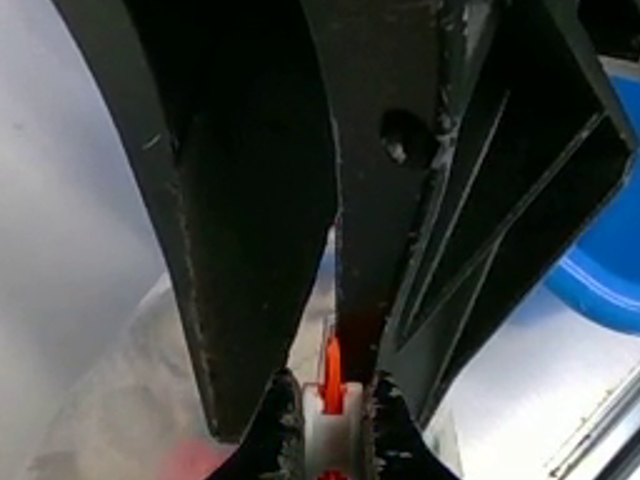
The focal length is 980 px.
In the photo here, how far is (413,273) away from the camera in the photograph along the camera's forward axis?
0.15 meters

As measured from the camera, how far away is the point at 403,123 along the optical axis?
0.13 metres

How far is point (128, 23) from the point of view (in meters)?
0.15

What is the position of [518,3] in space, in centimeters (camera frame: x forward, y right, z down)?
(12.4, 2.5, -3.0)

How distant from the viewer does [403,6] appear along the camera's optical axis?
116 millimetres

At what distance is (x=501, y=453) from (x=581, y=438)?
3.8 cm

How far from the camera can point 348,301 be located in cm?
15.0

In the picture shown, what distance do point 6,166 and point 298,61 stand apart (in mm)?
269

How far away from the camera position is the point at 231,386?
19.3cm

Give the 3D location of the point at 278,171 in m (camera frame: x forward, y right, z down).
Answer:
(0.195, -0.008, -0.013)

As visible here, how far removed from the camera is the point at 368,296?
14.8 cm

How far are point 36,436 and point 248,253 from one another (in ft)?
0.77

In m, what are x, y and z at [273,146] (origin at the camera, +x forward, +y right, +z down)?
(0.191, -0.009, -0.018)

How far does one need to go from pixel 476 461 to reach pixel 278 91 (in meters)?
0.27

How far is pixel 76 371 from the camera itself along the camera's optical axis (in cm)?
40.1

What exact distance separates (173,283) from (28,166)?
26.8 centimetres

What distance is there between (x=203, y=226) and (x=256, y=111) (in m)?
0.02

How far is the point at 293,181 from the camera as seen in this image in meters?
0.20
